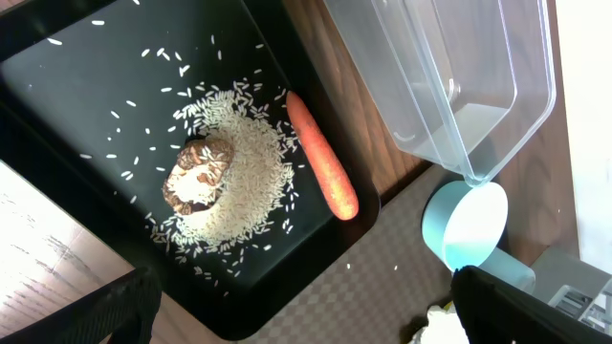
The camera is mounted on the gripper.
<question>what length is the carrot at pixel (322, 170)
Report lengths in cm. Format: JSON</question>
<answer>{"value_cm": 13.2}</answer>
<question>Estimate the distance from the camera to the black tray at pixel (96, 96). Report lengths in cm. Format: JSON</question>
<answer>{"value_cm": 20.6}</answer>
<question>How wide is the carrot at pixel (322, 170), for grasping purposes, in cm? Format: JSON</question>
<answer>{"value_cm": 2.2}</answer>
<question>How far would I have to move to get from the black tray at pixel (96, 96) to the carrot at pixel (322, 170) in a straight line, in cm? Format: JSON</question>
<answer>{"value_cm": 18.1}</answer>
